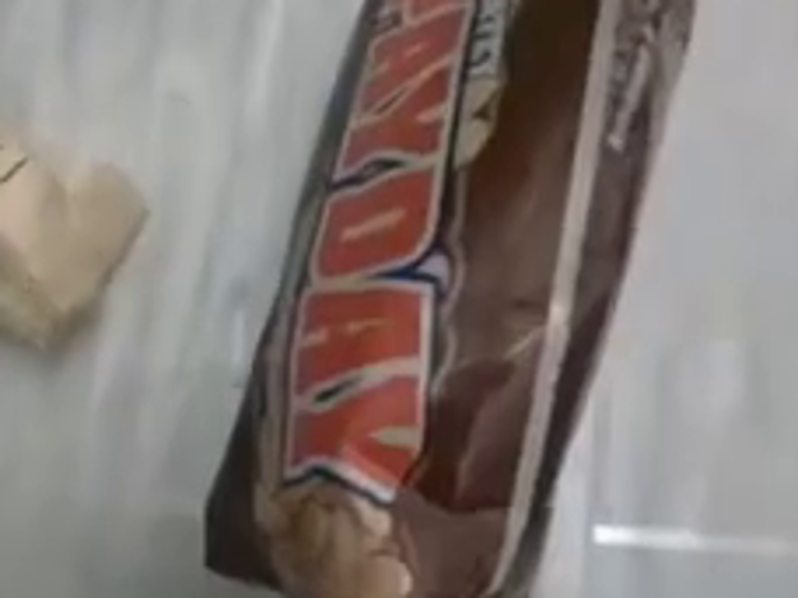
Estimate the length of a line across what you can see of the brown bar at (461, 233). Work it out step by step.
Actual span ≈ 3.2 cm
Opposite edges: (309, 175), (616, 293)
Apparent span = sqrt((616 - 309)^2 + (293 - 175)^2) = 329 px
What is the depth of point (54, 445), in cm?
13.0
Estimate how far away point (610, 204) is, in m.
0.098
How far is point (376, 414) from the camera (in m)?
0.096
